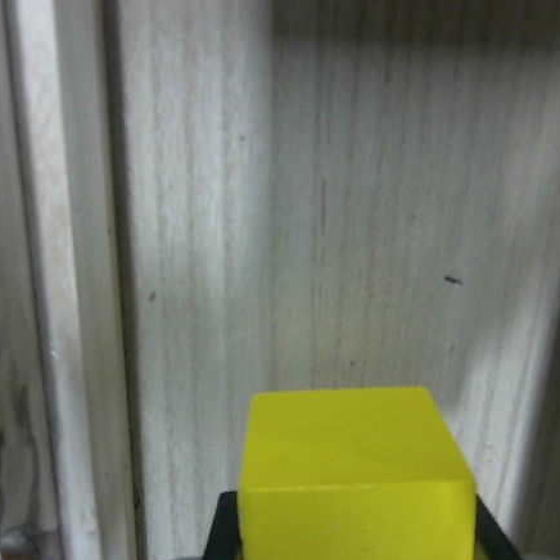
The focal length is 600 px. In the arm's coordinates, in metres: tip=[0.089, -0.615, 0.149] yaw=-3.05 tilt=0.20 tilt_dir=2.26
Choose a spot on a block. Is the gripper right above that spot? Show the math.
Block: pixel (357, 504)
Going straight down, the gripper lands at: (349, 524)
Error right in the picture ≈ -0.004 m
Error up in the picture ≈ 0.026 m
Picture right, in the arm's axes = (cos(yaw), sin(yaw)) = (cos(-3.05), sin(-3.05)) = (-0.996, -0.091)
Picture up, in the arm's axes = (-sin(yaw), cos(yaw)) = (0.091, -0.996)
Move = error right × picture right + error up × picture up = -0.004 × (-0.996, -0.091) + 0.026 × (0.091, -0.996) = (0.006, -0.026) m
Target = tip + move = (0.089, -0.615) + (0.006, -0.026) = (0.095, -0.641) m
Length of the move = √(0.006² + (-0.026)²) = 0.027 m
Lined up (within 0.02 m)? 0.027 ≥ 0.02, so no
